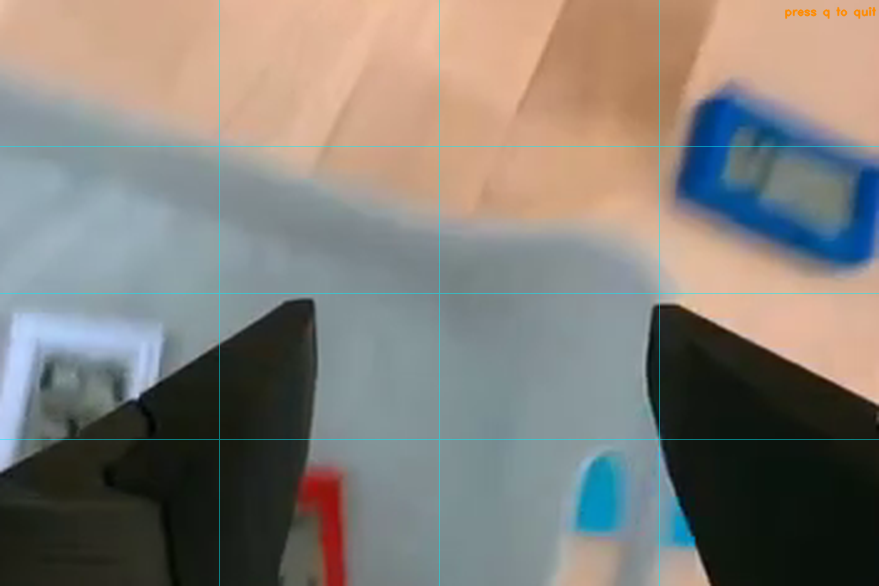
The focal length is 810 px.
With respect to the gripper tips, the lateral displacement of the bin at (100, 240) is 9 cm left.
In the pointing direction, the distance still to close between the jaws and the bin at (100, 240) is 9 cm.
